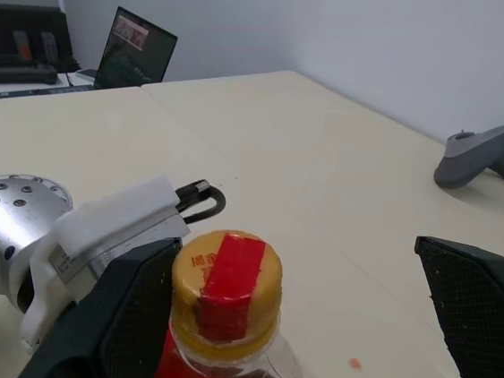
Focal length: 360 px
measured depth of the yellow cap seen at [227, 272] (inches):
3.4
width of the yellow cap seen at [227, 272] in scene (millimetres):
26
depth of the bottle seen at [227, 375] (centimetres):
9.5
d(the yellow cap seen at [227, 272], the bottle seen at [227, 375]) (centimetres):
3.0
